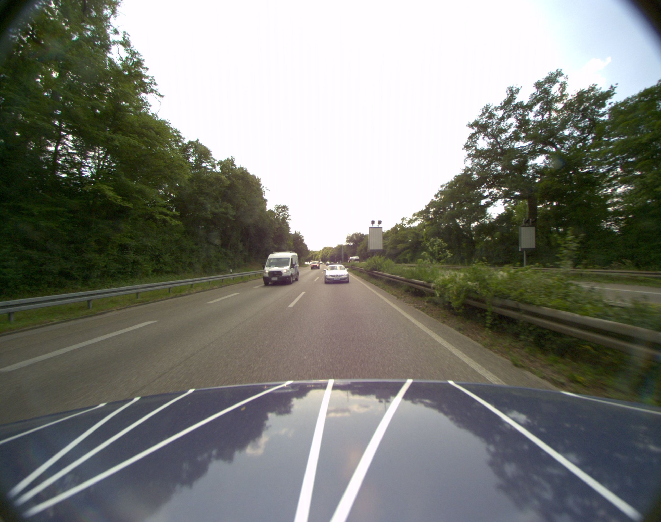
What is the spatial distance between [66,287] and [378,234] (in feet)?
66.3

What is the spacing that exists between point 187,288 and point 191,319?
873 centimetres

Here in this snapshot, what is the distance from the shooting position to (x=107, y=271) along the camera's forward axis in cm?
1231

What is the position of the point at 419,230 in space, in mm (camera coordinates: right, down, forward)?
(22323, -8286, 58770)

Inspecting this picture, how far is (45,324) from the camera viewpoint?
678cm

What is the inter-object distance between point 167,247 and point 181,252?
220 centimetres

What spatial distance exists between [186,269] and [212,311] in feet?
42.6

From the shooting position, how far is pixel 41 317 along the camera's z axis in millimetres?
7190

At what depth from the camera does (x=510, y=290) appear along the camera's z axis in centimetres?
411

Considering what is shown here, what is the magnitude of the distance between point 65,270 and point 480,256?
38517 mm

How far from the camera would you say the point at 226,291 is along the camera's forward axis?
49.5 feet

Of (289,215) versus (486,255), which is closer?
(486,255)

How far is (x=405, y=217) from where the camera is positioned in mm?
64801

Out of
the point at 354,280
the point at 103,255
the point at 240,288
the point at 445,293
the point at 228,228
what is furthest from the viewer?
the point at 228,228

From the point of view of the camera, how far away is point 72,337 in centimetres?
595

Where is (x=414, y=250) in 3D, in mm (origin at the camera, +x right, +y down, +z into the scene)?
(20676, -3362, 58362)

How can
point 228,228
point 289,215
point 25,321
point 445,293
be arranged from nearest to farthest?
1. point 445,293
2. point 25,321
3. point 228,228
4. point 289,215

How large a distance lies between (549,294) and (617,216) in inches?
818

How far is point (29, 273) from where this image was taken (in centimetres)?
896

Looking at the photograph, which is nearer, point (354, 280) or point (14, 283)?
point (14, 283)

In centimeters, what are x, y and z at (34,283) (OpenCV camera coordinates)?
(-1187, 80, 927)

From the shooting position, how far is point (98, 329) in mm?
6623

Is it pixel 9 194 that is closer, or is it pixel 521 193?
pixel 9 194
